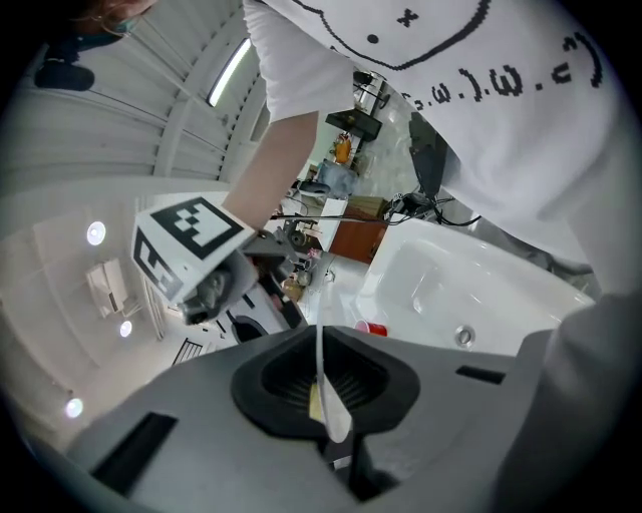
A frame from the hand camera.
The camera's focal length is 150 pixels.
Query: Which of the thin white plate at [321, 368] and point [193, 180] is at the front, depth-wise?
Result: the thin white plate at [321, 368]
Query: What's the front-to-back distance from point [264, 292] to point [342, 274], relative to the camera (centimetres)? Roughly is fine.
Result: 200 centimeters
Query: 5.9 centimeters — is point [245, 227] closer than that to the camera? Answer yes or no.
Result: no
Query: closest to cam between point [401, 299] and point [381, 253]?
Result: point [401, 299]
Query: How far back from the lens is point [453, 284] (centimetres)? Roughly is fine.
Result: 28 centimeters
